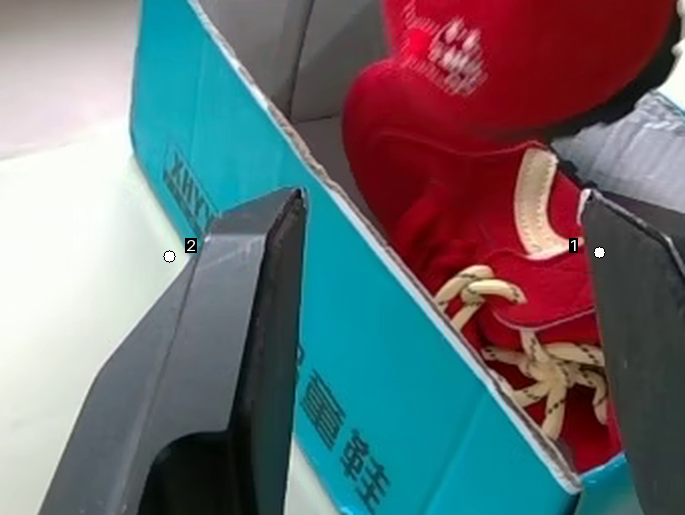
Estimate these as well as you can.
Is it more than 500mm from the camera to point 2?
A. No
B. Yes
A
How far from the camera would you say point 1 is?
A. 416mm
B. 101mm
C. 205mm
B
